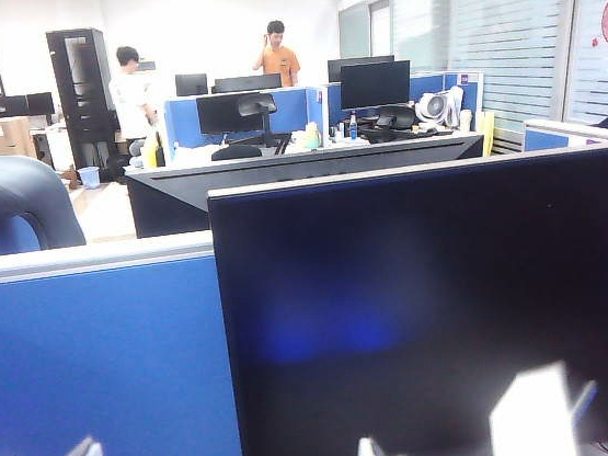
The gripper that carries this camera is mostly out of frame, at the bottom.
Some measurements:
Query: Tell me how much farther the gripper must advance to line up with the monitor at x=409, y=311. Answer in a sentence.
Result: Only counting the approach direction, the monitor at x=409, y=311 is forward of the fingertip plane by 34.5 cm.
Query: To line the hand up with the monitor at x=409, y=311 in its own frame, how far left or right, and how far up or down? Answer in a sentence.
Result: In the gripper frame, pointing the fingers straight at the monitor at x=409, y=311 calls for a shift of 14.1 cm right and 22.3 cm down.
